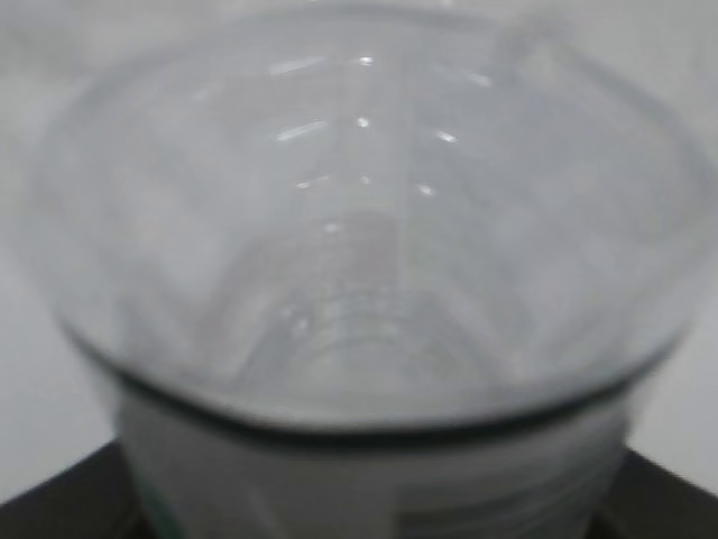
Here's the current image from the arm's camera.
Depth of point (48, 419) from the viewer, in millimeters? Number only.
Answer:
196
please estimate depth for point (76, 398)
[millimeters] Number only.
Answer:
203
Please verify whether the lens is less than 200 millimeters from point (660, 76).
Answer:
no
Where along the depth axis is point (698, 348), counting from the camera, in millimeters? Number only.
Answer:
231
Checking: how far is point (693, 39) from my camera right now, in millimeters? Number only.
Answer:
324
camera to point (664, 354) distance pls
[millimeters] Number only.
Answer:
223
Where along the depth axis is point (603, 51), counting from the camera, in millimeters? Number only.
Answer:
346
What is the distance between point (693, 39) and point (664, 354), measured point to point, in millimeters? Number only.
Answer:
206
